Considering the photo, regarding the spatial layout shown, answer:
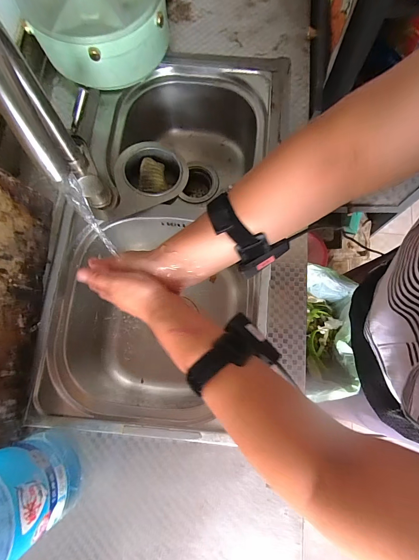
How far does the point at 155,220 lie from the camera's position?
559 mm

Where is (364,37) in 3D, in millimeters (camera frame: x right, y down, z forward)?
(251, -388, 481)

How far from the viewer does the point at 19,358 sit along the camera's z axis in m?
0.437

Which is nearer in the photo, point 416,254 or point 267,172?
point 416,254

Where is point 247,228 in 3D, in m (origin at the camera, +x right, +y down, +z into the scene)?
(0.040, -0.052, 0.305)

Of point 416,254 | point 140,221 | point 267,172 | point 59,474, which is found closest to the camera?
point 416,254

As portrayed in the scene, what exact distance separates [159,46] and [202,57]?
0.093 meters

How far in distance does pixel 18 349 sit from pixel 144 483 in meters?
0.267

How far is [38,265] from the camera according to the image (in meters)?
0.476

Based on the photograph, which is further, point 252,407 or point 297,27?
point 297,27

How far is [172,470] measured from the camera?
0.424 metres

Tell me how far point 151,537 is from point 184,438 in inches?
5.31

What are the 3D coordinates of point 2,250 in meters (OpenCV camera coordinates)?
(-0.280, -0.038, 0.417)

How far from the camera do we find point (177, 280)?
0.337 metres

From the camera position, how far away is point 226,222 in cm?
29.9

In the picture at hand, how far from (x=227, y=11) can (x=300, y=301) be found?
635 mm

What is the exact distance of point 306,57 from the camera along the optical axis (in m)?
0.606

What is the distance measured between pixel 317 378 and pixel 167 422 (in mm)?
304

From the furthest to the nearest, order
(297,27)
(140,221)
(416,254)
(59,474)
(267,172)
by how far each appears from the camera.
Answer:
(297,27) > (140,221) > (59,474) > (267,172) > (416,254)

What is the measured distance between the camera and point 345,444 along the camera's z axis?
21.9cm

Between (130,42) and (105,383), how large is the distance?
0.602 m

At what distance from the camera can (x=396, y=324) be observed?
0.955 feet

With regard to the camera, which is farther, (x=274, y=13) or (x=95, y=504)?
(x=274, y=13)
